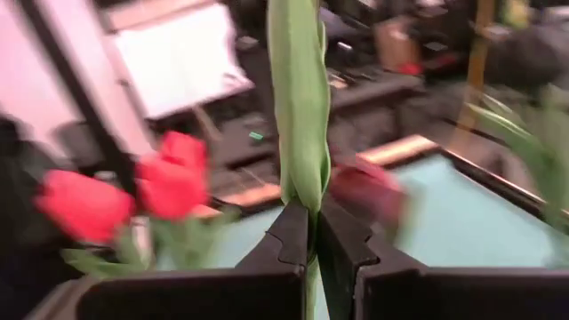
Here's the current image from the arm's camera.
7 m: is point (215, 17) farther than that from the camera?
no
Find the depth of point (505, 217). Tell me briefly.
I'd say 0.491 m.
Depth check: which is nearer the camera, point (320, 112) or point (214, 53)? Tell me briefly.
Point (320, 112) is closest.
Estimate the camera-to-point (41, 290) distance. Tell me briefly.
Somewhere near 0.647 m.
